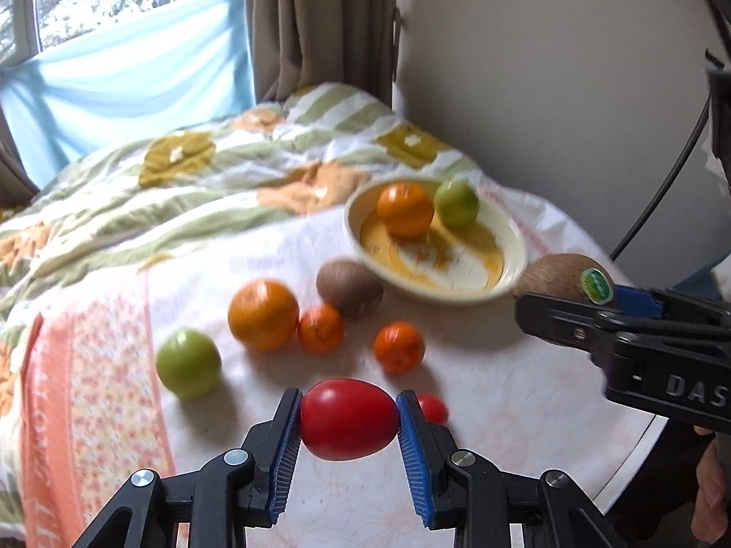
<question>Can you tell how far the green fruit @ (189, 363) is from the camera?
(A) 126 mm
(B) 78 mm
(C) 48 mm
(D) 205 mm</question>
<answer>(D) 205 mm</answer>
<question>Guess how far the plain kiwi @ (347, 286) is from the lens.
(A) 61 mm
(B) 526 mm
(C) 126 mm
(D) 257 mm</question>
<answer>(D) 257 mm</answer>
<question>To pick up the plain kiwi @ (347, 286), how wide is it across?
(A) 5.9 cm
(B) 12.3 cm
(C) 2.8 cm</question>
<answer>(A) 5.9 cm</answer>
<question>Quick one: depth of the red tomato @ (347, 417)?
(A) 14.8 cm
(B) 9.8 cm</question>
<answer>(B) 9.8 cm</answer>
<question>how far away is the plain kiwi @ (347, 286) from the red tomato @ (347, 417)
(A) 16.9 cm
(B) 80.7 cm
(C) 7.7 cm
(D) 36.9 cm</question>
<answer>(A) 16.9 cm</answer>
